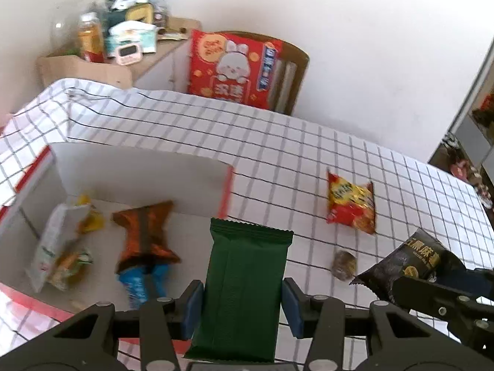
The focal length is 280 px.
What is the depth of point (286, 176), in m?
0.490
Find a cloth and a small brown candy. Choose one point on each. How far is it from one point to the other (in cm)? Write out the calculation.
Cloth: at (411, 202), depth ≈ 49.9 cm
Small brown candy: at (344, 264), depth ≈ 36.2 cm
Difference in the image plane ≈ 23.1 cm
Depth difference = 49.9 - 36.2 = 13.7 cm
Distance = sqrt(difference in the image plane^2 + depth difference^2) = sqrt(23.1^2 + 13.7^2) = 26.9 cm
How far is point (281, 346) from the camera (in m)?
0.310
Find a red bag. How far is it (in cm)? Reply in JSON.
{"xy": [350, 203], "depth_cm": 39.5}
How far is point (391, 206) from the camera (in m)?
0.483
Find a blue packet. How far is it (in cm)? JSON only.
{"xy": [142, 281], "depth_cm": 29.1}
